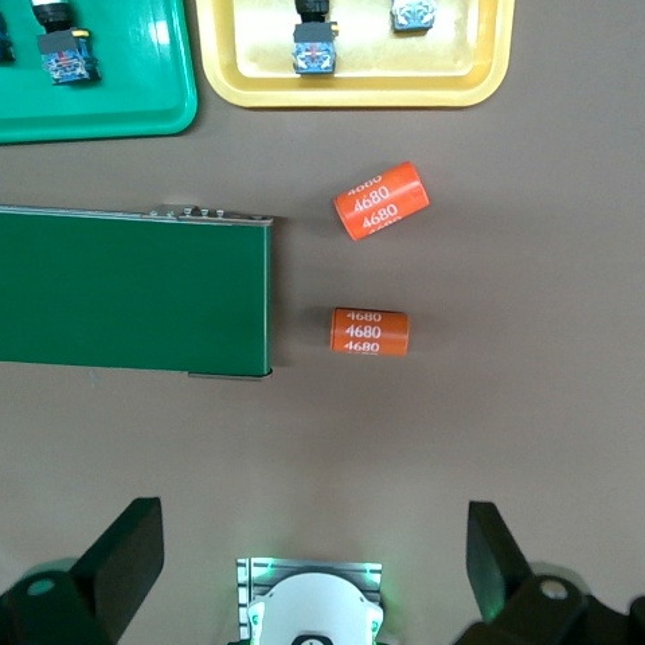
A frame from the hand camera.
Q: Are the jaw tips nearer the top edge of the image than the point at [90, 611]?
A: yes
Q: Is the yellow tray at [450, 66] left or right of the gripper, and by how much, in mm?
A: 102 right
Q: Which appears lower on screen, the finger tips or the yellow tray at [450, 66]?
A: the finger tips
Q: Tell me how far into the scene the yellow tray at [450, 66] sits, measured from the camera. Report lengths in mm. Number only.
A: 472
